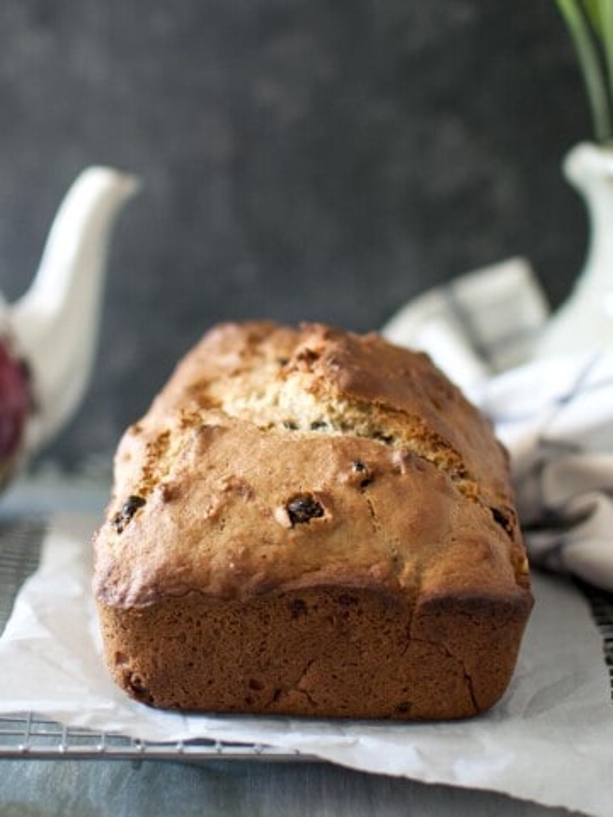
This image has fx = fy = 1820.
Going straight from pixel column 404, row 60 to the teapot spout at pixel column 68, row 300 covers 188 millimetres.
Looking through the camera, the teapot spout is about 685 millimetres away.
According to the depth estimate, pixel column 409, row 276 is 796 millimetres from the camera.
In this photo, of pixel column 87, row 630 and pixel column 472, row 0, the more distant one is pixel column 472, row 0.
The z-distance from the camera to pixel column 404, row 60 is 768 millimetres.
